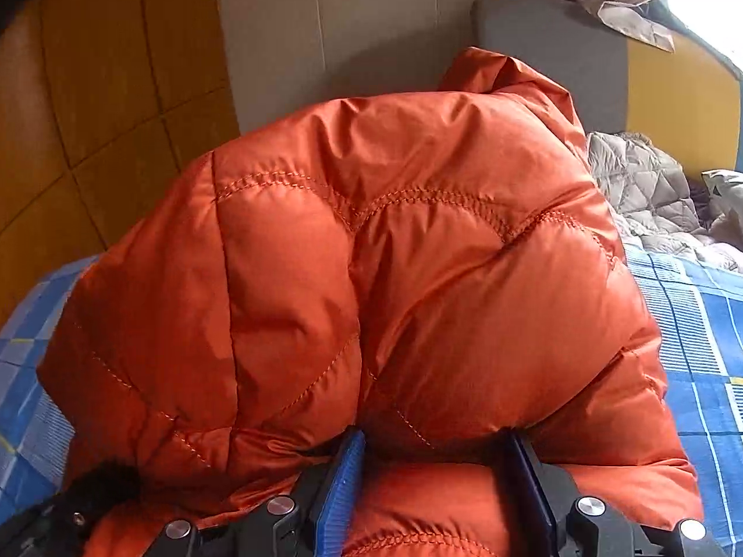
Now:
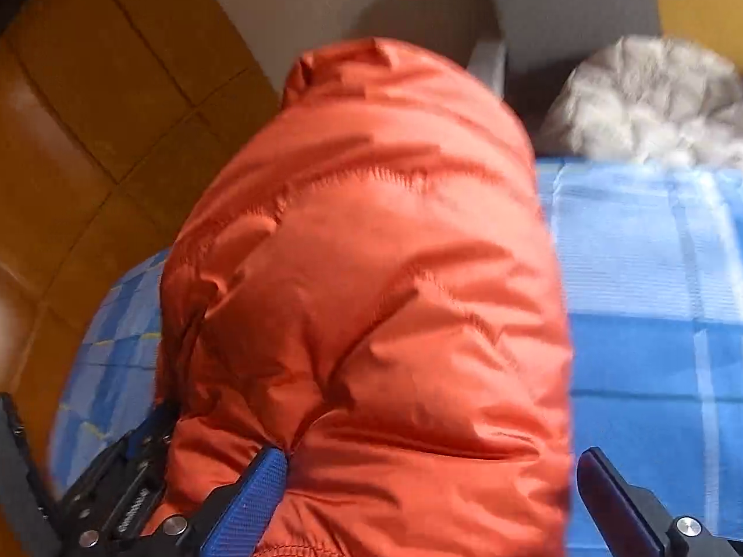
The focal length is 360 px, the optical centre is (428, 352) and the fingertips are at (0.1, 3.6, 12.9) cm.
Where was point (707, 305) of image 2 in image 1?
[694, 362]
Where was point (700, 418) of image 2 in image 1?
[708, 448]
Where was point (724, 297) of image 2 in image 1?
[706, 356]
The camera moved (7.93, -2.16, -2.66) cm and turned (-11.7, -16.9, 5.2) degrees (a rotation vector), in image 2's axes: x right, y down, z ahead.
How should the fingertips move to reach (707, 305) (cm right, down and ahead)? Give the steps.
In image 1: (694, 362)
Lens distortion: too large to triangulate
Estimated depth: about 17.0 cm
Right of the camera: about 17.0 cm
Down from the camera: about -2.8 cm
Offset = (right, down, depth) - fingertips = (17.0, -2.8, 17.0) - (0.1, 3.6, 12.9) = (16.9, -6.4, 4.1) cm
Is that point where the fingertips would close? no
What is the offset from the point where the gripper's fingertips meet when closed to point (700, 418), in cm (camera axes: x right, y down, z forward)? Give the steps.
In image 1: (708, 448)
Lens distortion: too large to triangulate
Estimated depth: about 14.2 cm
Right of the camera: about 13.8 cm
Down from the camera: about 3.3 cm
Offset = (right, down, depth) - fingertips = (13.8, 3.3, 14.2) - (0.1, 3.6, 12.9) = (13.7, -0.3, 1.3) cm
Is that point where the fingertips would close? no
